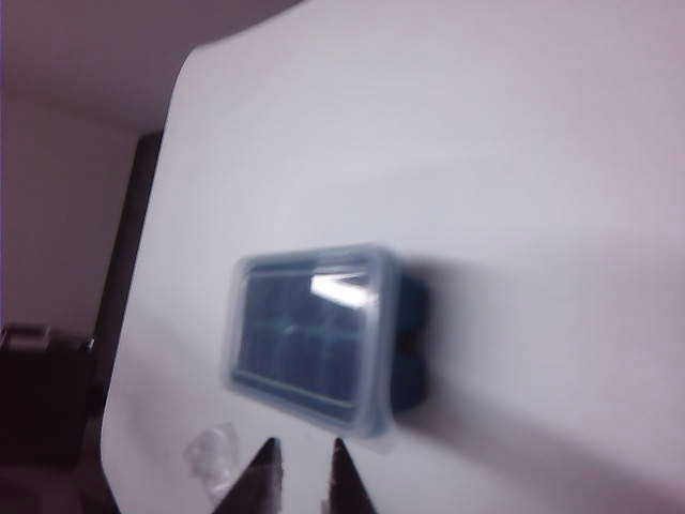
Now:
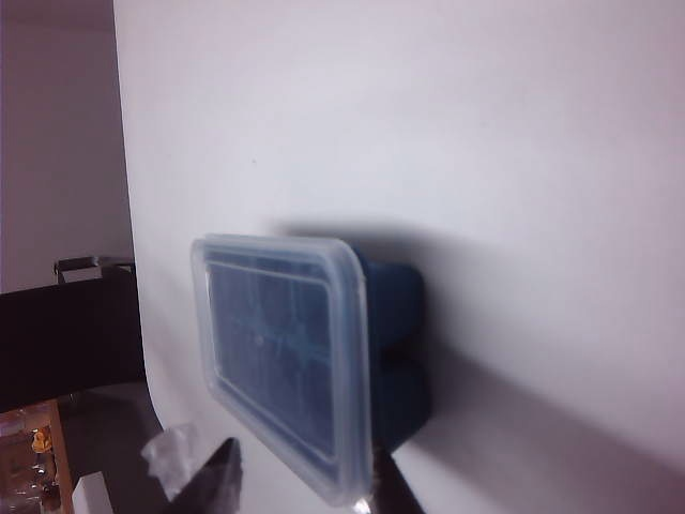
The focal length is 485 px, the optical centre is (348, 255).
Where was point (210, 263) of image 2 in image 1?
[252, 276]
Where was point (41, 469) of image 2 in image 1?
out of view
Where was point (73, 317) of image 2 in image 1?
[2, 389]
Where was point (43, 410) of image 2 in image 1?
out of view
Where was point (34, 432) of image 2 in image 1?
out of view
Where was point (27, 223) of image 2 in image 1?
out of view
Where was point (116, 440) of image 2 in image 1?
out of view
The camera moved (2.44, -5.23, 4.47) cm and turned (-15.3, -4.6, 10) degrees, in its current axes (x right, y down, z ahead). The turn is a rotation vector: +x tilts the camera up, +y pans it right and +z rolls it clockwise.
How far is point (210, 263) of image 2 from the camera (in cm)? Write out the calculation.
Same point in image 1: (252, 276)
Lens distortion: small
With the camera's turn undone = (252, 276) rotated by (15.3, 4.6, -10) degrees = (284, 159)
Shift in y = 159 - 263 = -104 px
Pixels from centre = 159 - 255 = -96 px
Depth = (focal length × move down - pixels from centre × move ahead) / shift = (485 × (-5.23) - (-96) × 4.47) / (-104) = (-2536.55 - (-429.12)) / (-104) = -2107.43 / (-104) = 20.3 cm
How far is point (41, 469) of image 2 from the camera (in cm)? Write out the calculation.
Same point in image 1: out of view, so can't triangulate
Estimated depth ≈ 196.7 cm
